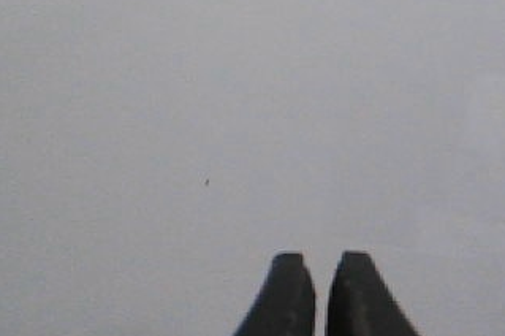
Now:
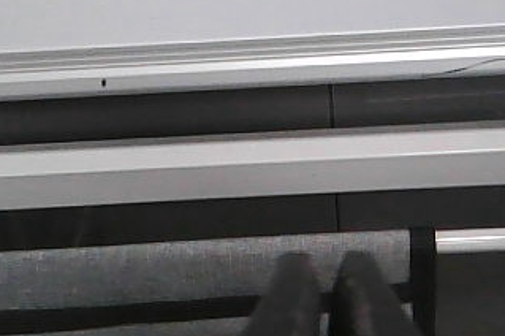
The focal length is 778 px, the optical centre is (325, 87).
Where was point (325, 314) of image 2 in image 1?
on the gripper
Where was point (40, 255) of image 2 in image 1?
out of view
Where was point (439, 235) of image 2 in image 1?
out of view
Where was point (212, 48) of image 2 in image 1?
out of view
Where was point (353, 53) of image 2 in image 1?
out of view
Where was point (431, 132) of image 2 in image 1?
out of view
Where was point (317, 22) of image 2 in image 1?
out of view
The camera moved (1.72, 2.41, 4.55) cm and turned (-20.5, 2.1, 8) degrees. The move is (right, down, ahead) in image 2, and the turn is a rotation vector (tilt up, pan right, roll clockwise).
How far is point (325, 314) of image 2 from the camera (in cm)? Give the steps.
Same point in image 1: it moves with the camera, so can't triangulate
Depth by eye ~ 10.6 cm
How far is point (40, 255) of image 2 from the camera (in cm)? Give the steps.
Same point in image 1: out of view, so can't triangulate
Depth by eye ~ 35.5 cm
